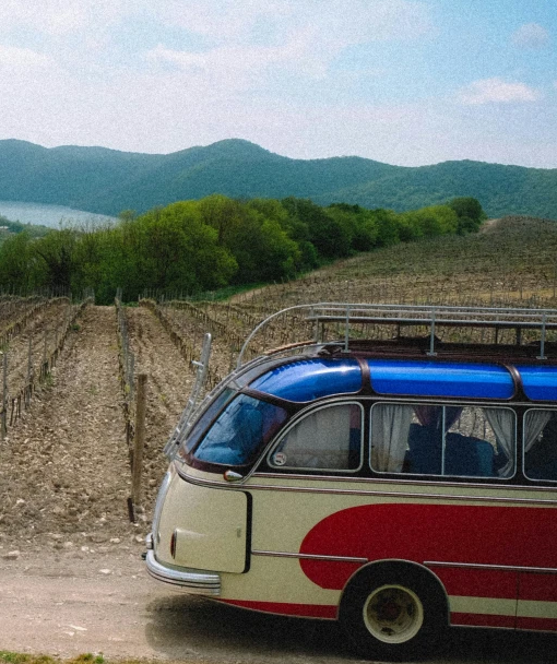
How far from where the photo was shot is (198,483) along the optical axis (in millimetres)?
6711

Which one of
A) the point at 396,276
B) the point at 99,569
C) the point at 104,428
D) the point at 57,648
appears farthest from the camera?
the point at 396,276

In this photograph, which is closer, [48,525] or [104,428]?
[48,525]

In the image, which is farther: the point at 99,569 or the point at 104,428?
the point at 104,428

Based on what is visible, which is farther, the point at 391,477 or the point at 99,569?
the point at 99,569

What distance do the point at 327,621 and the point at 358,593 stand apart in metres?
0.93

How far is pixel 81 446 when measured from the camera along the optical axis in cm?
1464

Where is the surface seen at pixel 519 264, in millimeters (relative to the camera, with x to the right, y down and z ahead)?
(19880, -5541, 71753)

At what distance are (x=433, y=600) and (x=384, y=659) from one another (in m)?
0.57

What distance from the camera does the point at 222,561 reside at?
6614mm

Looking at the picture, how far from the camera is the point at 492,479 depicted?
6566mm

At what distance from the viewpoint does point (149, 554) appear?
7160 mm

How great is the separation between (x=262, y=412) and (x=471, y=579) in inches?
78.7

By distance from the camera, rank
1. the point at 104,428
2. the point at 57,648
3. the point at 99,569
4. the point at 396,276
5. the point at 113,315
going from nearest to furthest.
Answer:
the point at 57,648 → the point at 99,569 → the point at 104,428 → the point at 113,315 → the point at 396,276

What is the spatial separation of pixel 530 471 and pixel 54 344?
2826 cm

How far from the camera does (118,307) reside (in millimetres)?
51326

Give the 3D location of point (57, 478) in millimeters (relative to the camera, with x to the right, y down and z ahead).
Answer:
(-3039, 2019, 12086)

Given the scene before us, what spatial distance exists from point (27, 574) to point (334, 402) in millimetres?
3627

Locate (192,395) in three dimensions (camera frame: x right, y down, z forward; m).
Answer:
(-0.72, 0.54, 7.41)

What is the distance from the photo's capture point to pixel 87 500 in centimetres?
1101

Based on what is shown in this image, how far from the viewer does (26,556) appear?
29.0 feet

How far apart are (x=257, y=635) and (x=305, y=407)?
1.94 m

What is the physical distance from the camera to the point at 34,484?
1167 centimetres
